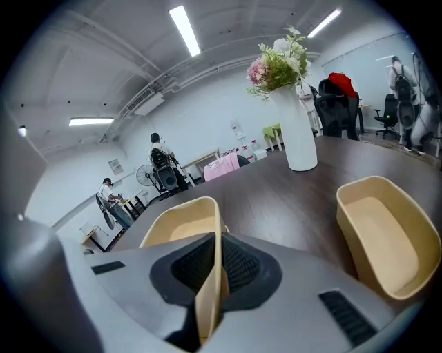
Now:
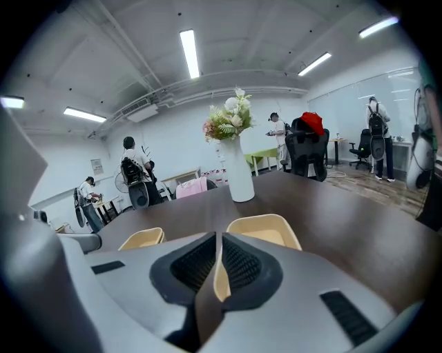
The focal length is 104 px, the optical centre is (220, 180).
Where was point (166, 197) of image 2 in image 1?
[189, 183]
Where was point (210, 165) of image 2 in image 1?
[228, 145]
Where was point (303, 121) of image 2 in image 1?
[331, 82]
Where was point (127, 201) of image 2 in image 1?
[152, 193]
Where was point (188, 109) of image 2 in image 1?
[195, 90]
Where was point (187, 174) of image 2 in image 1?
[206, 157]
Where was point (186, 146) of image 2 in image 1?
[200, 129]
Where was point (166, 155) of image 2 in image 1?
[181, 141]
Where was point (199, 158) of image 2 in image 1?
[216, 138]
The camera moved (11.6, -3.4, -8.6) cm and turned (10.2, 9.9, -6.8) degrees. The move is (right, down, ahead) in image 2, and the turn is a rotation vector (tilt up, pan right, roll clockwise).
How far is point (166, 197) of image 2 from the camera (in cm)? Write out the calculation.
Match in image 1: (189, 183)
Lens distortion: small
Corrected for the turn = (189, 183) rotated by (-10.2, -9.9, 6.8) degrees = (166, 198)
Shift in y = 198 − 197 = 1 px, too small to triangulate
Estimated depth ≈ 315.6 cm
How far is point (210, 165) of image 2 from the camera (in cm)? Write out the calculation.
Match in image 1: (228, 145)
Lens distortion: small
Corrected for the turn = (228, 145) rotated by (-10.2, -9.9, 6.8) degrees = (213, 165)
Shift in x = 213 − 210 = 3 px, too small to triangulate
Estimated depth ≈ 318.5 cm
